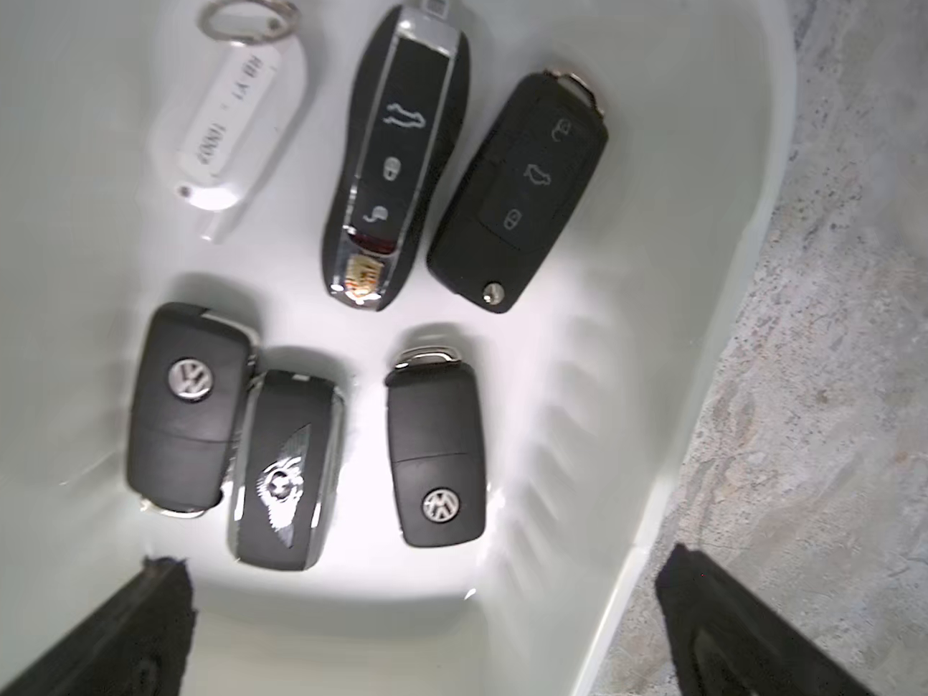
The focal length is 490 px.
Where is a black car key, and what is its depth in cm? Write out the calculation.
Pixel: (526, 177)
Edge pixels: (472, 159), (570, 215)
Apparent size = √((570 - 472)² + (215 - 159)²) = 113 px
Real size ≈ 3.4 cm
Depth = focal length · real size / apparent size = 490 · 3.4 / 113 = 14.7 cm
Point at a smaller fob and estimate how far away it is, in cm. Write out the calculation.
Pixel: (196, 363)
Edge pixels: (160, 510), (209, 313)
Apparent size = √((209 - 160)² + (510 - 313)²) = 203 px
Real size ≈ 6.4 cm
Depth = focal length · real size / apparent size = 490 · 6.4 / 203 = 15.4 cm
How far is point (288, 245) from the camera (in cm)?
16.4
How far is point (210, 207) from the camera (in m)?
0.153
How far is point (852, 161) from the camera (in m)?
0.188
